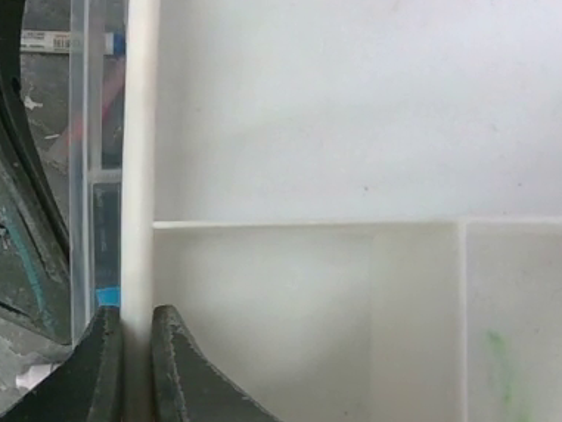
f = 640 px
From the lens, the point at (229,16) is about 0.183 m away.
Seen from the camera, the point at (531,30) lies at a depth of 0.208 m.
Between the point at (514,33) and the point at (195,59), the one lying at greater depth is the point at (514,33).
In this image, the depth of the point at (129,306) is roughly 0.127 m.
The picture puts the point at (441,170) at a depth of 0.197 m.
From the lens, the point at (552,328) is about 0.211 m away.
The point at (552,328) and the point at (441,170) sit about 0.060 m from each other.
